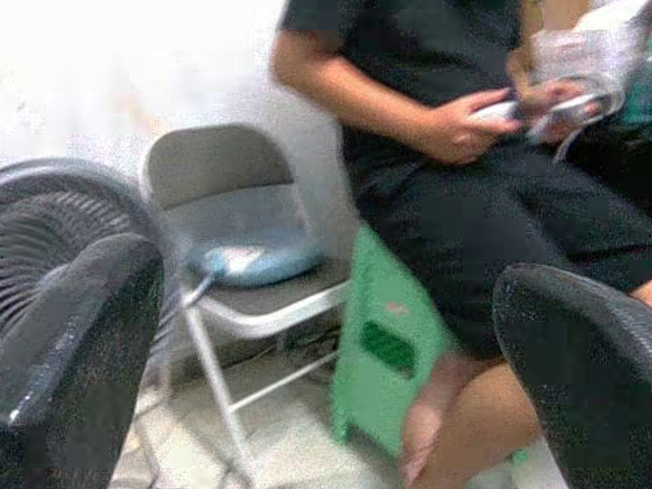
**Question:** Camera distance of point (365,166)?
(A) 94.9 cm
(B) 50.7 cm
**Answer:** A

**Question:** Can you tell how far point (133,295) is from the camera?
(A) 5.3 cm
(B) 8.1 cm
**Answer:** B

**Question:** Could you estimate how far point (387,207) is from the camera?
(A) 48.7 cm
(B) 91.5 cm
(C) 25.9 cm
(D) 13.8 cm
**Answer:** B

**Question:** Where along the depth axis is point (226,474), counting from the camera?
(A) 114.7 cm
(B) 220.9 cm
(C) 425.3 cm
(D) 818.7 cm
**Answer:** A

